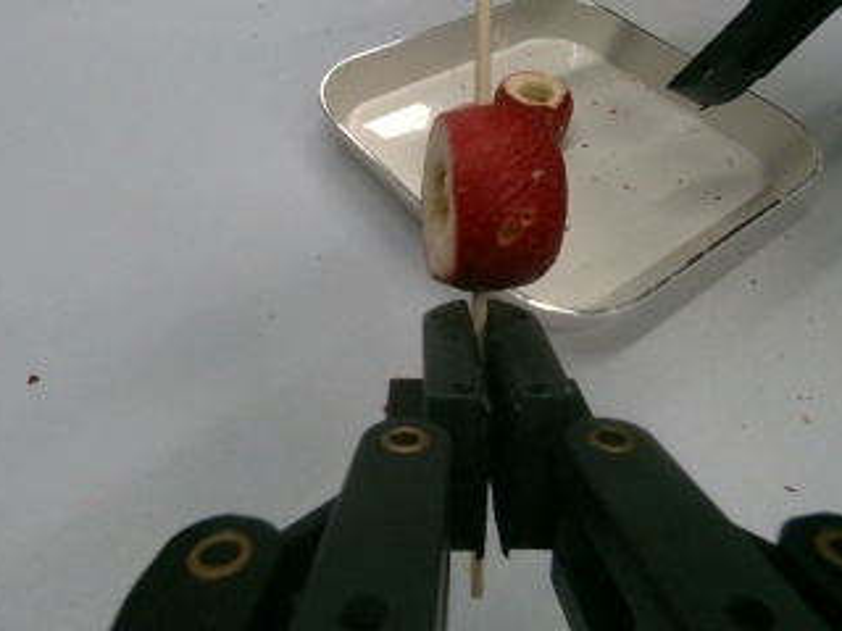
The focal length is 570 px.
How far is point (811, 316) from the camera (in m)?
0.19
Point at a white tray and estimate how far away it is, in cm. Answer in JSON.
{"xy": [680, 169], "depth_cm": 22.2}
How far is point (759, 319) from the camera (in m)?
0.18
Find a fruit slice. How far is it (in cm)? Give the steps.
Location: (495, 172)
Endpoints: (494, 106), (494, 287)
Size in the image = 287 − 106 = 181 px
Actual size ≈ 2.4 cm
Distance = focal length × actual size / size in the image = 570 × 2.4 / 181 = 7.6 cm
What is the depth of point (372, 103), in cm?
23.8
